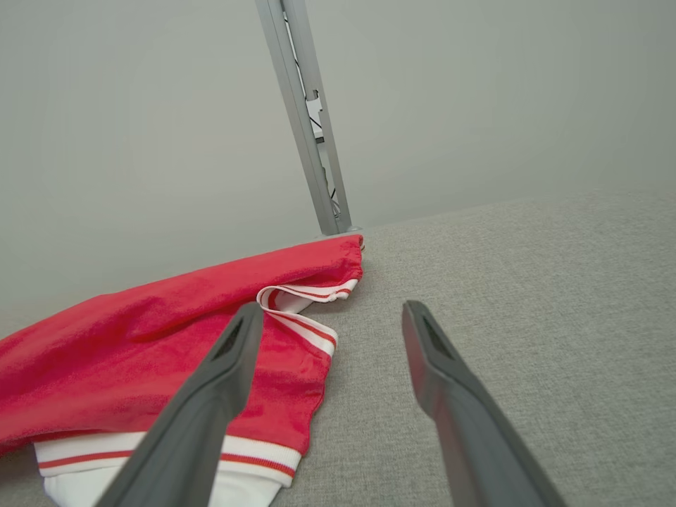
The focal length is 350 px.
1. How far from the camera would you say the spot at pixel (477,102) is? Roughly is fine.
0.60 metres.
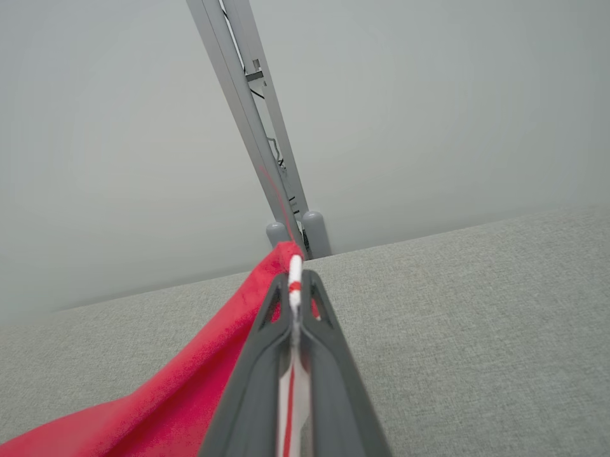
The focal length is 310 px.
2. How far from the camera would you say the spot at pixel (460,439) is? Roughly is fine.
0.16 metres.
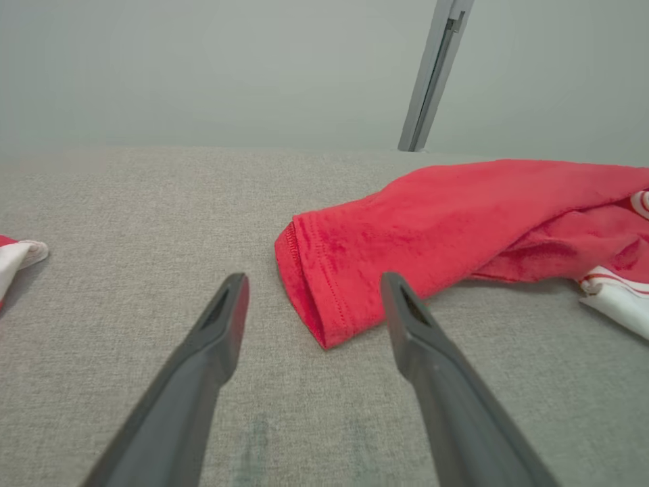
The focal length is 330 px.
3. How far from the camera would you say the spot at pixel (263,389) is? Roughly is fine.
0.17 metres.
